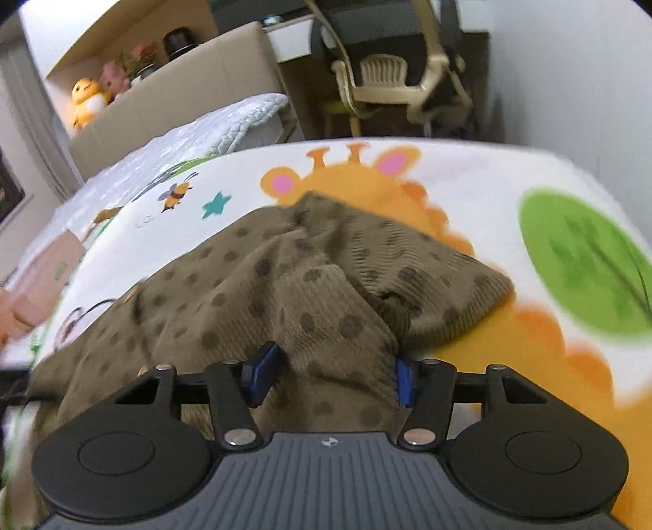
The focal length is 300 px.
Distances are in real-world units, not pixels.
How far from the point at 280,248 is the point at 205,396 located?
0.09 m

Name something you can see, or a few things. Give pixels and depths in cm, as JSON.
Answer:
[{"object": "beige chair", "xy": [387, 86], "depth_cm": 83.2}, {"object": "brown knitted sweater", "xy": [261, 277], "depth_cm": 14.5}, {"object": "cartoon-print play mat", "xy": [481, 179], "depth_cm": 22.8}]

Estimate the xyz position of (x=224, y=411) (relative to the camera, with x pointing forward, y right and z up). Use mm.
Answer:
(64, -25, -32)

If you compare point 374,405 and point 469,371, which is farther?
point 469,371

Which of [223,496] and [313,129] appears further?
[313,129]

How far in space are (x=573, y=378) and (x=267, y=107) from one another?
102.2cm

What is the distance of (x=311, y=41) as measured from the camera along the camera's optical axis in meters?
0.88

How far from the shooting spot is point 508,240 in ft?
0.58

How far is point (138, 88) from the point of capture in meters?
1.00

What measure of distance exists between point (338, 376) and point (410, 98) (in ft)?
3.00

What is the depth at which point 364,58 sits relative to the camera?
84.5 centimetres

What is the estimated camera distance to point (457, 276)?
0.14 meters

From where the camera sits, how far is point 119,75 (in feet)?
4.12

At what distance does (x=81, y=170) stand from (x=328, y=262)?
202.6 centimetres

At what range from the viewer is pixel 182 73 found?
3.165 feet

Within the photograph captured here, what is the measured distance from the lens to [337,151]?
0.32 meters

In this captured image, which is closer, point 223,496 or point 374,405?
point 223,496

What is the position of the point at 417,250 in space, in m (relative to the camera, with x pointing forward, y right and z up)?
(0.154, 0.046, 0.013)
